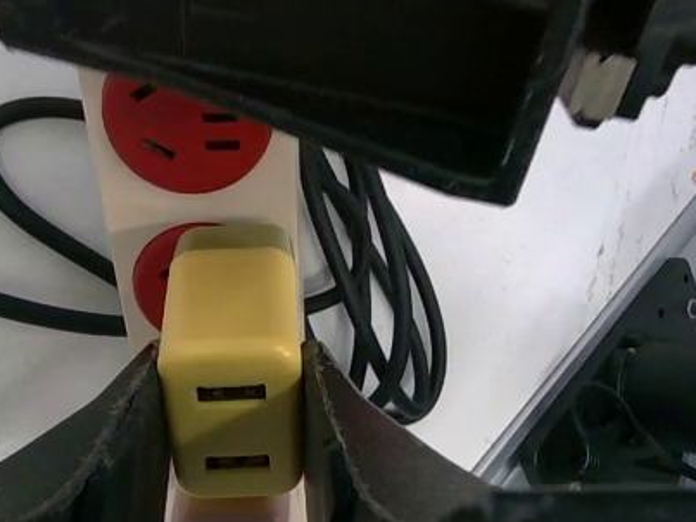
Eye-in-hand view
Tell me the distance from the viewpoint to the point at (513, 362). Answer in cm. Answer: Roughly 36.9 centimetres.
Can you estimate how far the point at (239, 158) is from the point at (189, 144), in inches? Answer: Roughly 0.4 inches.
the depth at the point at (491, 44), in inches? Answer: Roughly 3.5 inches.
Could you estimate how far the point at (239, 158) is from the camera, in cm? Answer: Roughly 13.8 centimetres.
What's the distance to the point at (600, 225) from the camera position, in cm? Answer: Roughly 42.3 centimetres.
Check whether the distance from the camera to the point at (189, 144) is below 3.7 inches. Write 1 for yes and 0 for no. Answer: 0
